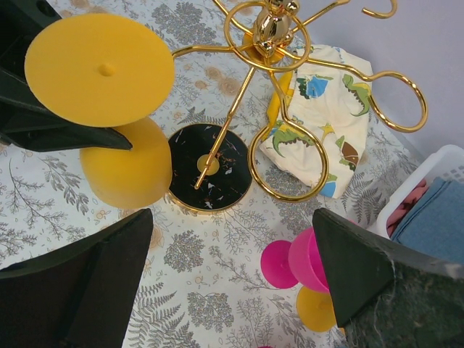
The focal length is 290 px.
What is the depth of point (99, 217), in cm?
40.8
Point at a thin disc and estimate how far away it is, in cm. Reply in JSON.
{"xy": [98, 69], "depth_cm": 15.5}
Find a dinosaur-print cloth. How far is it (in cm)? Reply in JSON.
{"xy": [329, 101], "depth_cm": 52.2}
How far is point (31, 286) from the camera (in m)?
0.061
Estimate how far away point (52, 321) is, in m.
0.068
